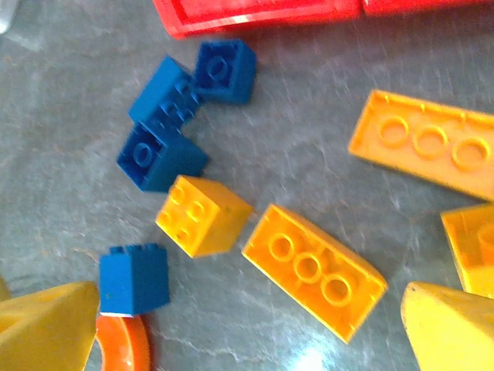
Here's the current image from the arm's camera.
- Numbering the items starting from the image's right edge, which gets number 1, the yellow lego at (203, 216) or the yellow-orange lego at (318, 270)?
- The yellow-orange lego
- Which side of the blue lego at (133, 270) is its near side to the gripper, right or left, as the camera sees it?
- Right
- To put a marker next to the yellow lego at (203, 216) on the side nearest the yellow-orange lego at (318, 270), should it go on the right or left of the yellow lego at (203, 216) in the photo?
- Right
- Camera's-eye view: which sideways move, left or right, would carry the gripper clear of the blue lego at (133, 270)?
- Right
